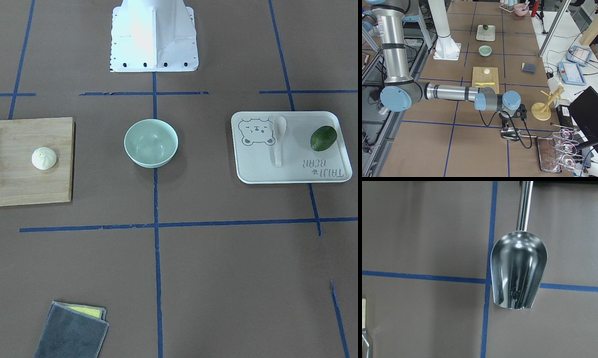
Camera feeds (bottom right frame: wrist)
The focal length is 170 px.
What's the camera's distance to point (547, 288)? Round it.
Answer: 33 centimetres
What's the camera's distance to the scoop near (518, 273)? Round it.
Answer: 31 centimetres
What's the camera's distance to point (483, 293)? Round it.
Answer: 34 centimetres
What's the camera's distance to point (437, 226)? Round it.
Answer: 35 centimetres
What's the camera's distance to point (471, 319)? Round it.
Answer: 35 centimetres
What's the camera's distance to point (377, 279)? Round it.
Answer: 36 centimetres
